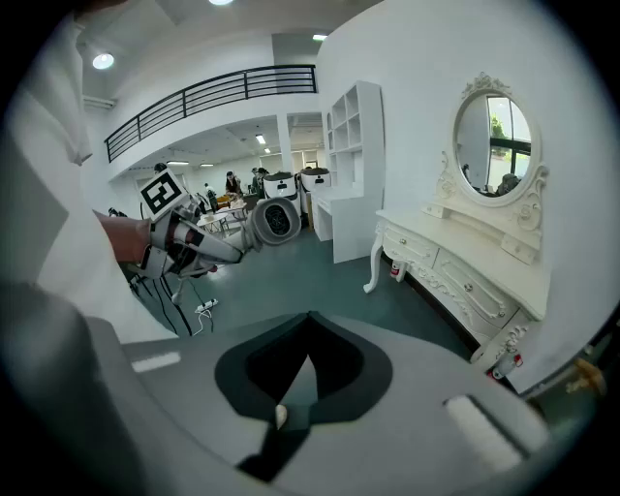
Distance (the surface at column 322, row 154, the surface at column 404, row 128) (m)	3.52
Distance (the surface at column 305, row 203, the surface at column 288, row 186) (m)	0.46
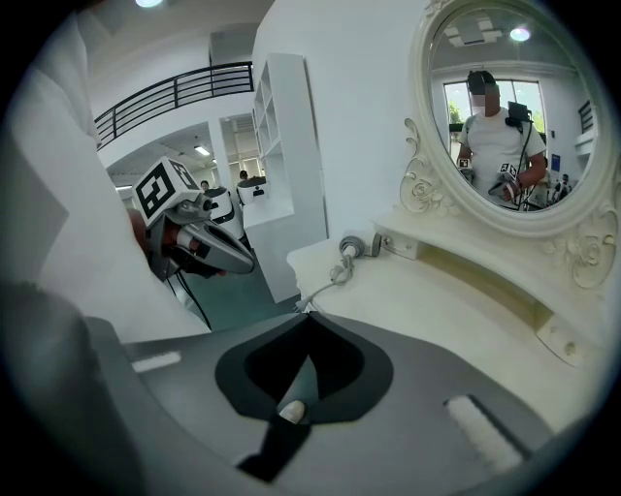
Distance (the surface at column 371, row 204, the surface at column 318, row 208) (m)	0.48
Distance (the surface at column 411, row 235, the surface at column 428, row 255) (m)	0.10
